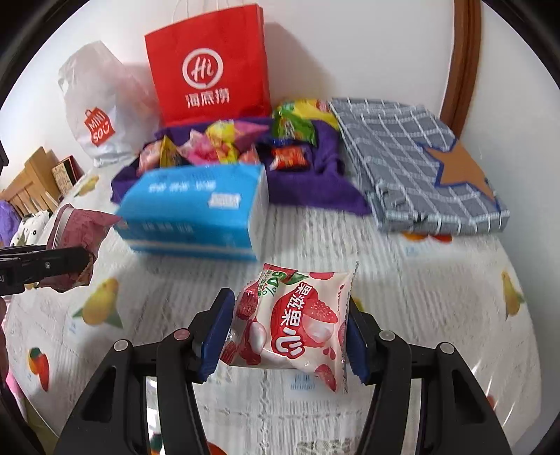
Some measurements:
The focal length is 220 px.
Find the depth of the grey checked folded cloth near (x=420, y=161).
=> approx. 28.5 cm
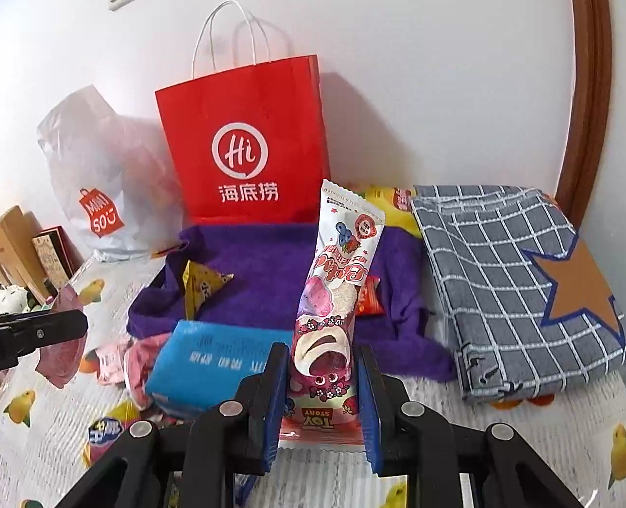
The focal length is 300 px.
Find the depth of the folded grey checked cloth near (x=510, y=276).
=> approx. 31.8 cm
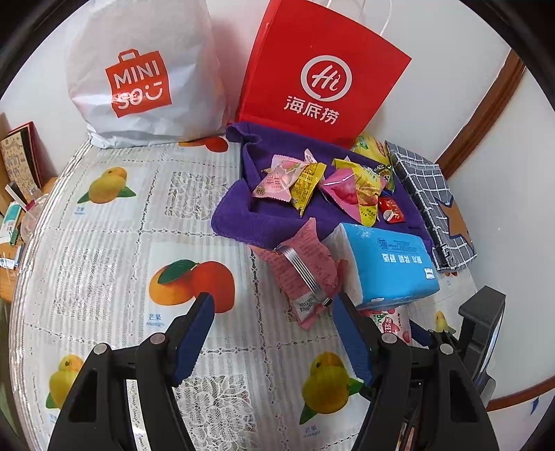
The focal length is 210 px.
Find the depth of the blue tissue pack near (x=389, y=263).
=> approx. 19.9 cm
